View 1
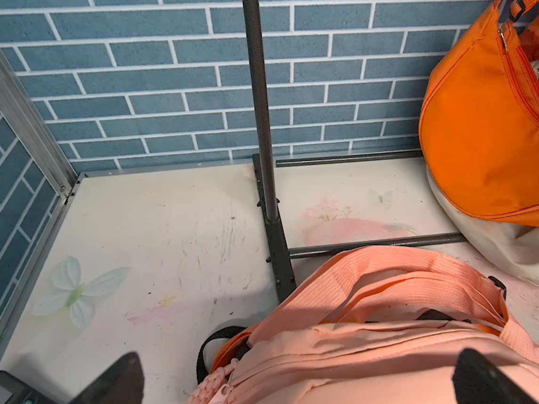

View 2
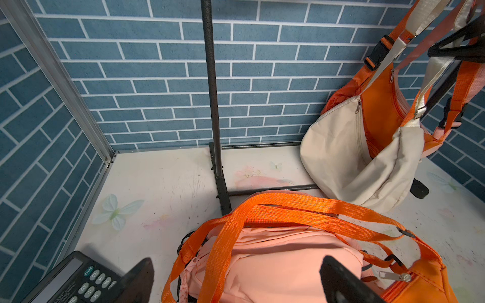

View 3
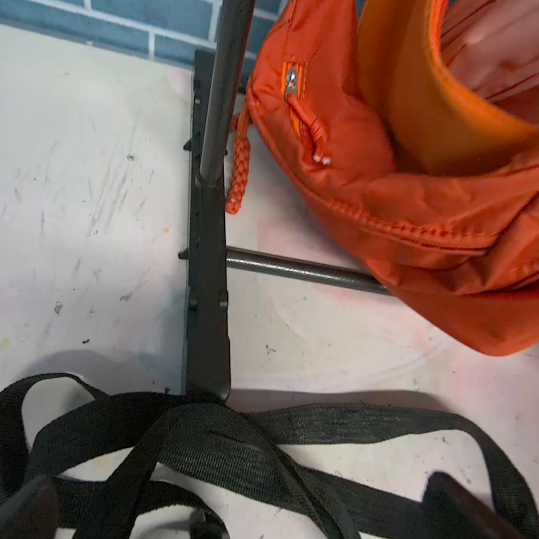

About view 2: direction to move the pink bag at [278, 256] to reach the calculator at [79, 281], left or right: left
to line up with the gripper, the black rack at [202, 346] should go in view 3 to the right.
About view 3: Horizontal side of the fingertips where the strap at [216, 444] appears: left
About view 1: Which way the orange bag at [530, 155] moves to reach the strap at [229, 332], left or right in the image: left.
